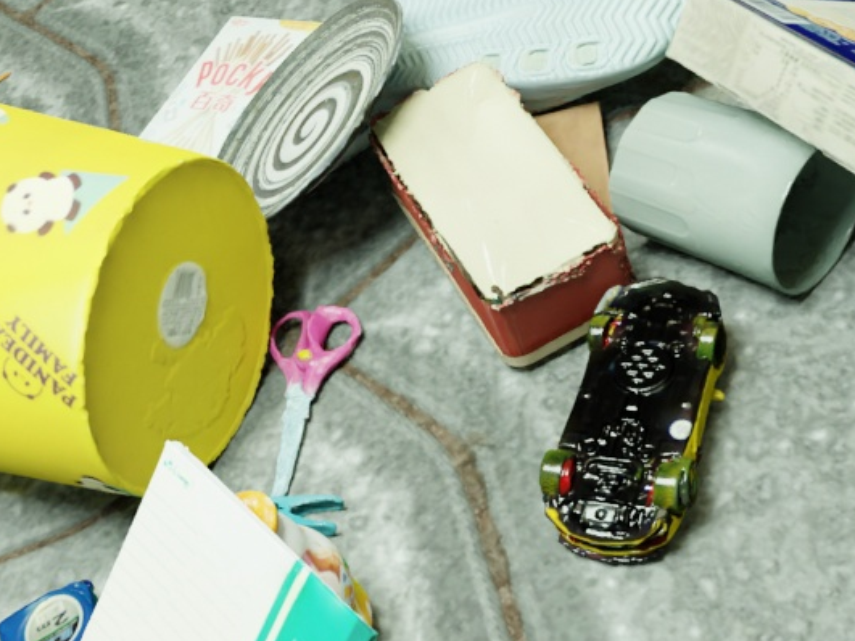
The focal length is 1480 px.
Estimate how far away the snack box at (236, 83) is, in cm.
101.8
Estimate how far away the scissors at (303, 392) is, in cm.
83.0
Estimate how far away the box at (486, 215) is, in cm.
81.0
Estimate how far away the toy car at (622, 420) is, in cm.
72.4
